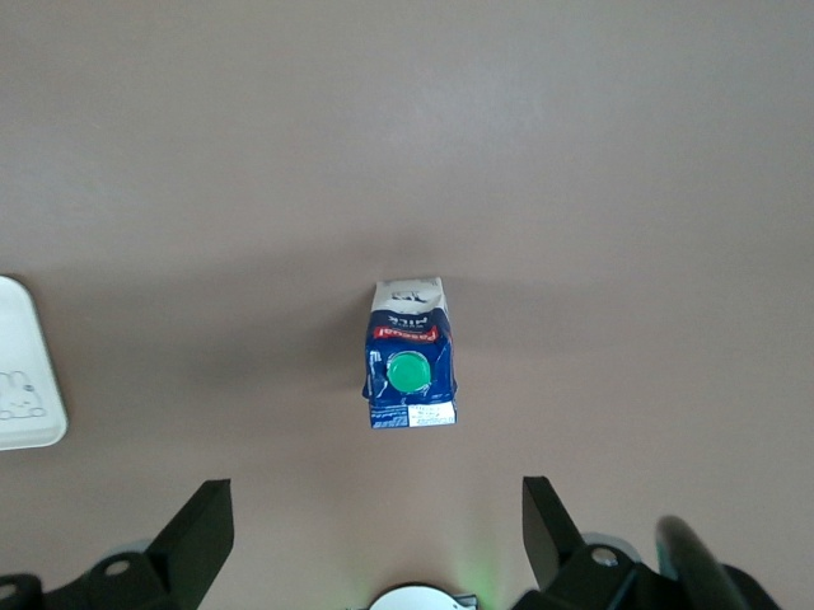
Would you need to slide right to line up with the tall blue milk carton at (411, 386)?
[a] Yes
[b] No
[a]
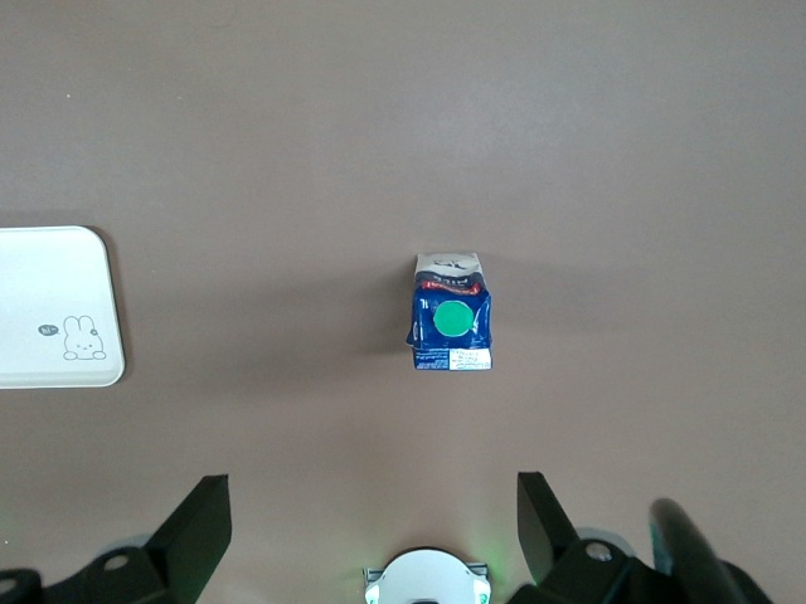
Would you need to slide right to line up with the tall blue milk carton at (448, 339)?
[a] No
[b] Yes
[b]
